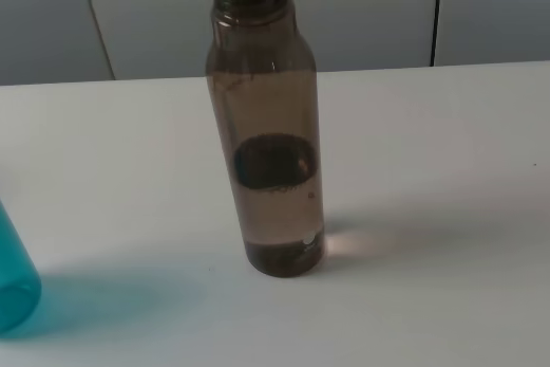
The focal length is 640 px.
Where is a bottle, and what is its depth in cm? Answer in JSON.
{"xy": [262, 76], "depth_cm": 36.1}
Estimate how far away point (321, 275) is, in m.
0.49
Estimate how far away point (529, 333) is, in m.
0.45
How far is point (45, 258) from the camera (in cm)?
50.1
